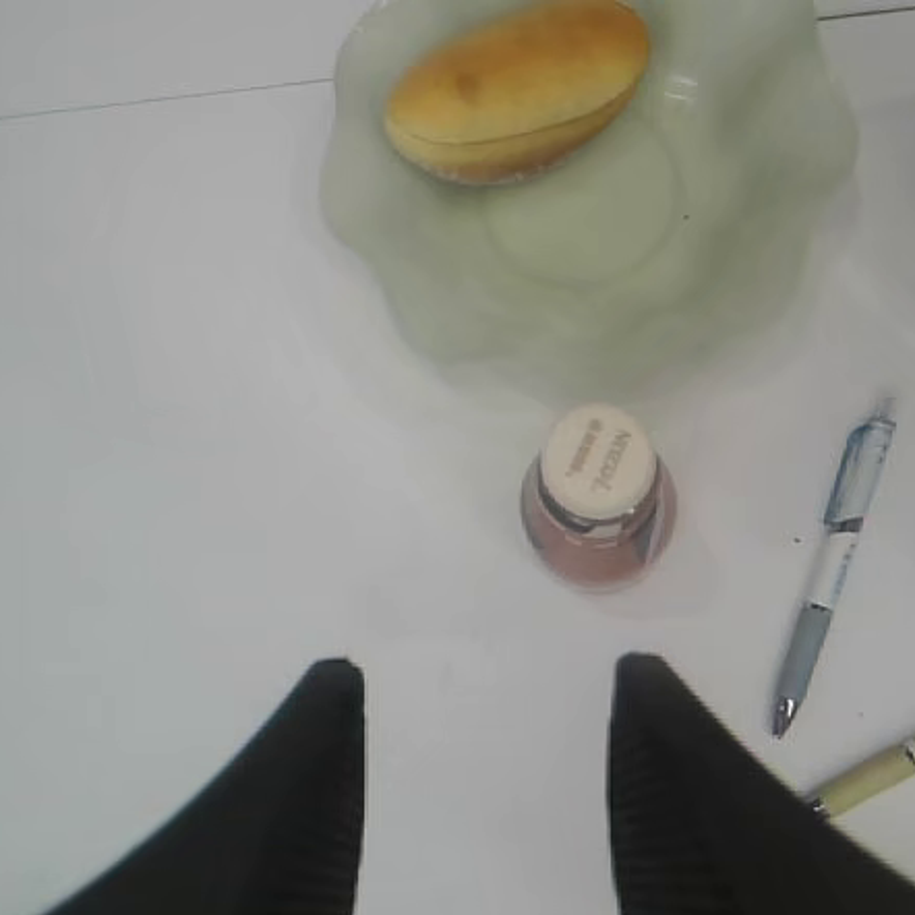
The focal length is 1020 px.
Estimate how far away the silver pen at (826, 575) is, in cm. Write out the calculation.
Real span ≈ 14.6 cm
Edge pixels: (777, 736), (880, 404)
Apparent span = √((880 - 777)² + (736 - 404)²) = 348 px
Depth = focal length · real span / apparent span = 1020 · 14.6 / 348 = 42.8 cm
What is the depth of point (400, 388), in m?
0.466
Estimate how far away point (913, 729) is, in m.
0.409
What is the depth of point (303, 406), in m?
0.471
